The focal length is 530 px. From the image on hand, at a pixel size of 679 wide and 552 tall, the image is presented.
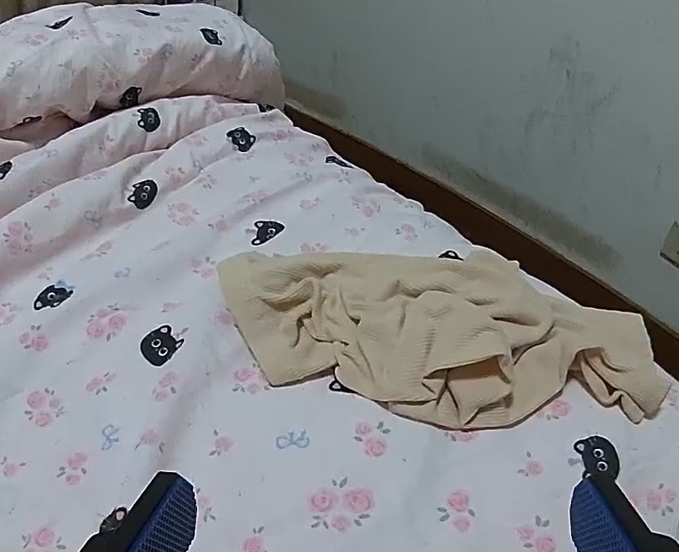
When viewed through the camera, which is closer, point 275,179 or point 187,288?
point 187,288

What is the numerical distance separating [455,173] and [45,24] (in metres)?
1.099

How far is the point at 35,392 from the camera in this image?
296 mm

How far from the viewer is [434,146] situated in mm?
1391

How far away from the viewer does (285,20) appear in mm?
1673

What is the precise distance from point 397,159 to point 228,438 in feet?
4.362

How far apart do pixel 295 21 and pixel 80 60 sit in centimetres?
136.3

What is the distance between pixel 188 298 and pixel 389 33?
1226 mm

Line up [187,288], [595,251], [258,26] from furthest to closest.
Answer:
[258,26]
[595,251]
[187,288]

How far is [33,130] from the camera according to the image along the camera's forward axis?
0.452 m

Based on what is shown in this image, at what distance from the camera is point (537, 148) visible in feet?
3.737

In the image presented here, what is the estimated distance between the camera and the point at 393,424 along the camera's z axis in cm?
28.3

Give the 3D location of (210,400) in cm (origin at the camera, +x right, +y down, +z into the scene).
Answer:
(-7.7, 7.2, 29.9)

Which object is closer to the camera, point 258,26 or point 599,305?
point 599,305

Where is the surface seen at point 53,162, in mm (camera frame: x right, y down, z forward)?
(-254, -107, 416)

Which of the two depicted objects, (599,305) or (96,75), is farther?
(599,305)

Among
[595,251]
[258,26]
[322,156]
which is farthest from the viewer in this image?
[258,26]

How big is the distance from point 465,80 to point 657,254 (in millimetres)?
619

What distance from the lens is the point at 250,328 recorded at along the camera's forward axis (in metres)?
0.324

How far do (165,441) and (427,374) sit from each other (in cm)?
14.9

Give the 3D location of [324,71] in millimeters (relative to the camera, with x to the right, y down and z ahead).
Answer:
(-55, -662, 1624)

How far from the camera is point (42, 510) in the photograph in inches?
9.22

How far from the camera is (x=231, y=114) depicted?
23.11 inches
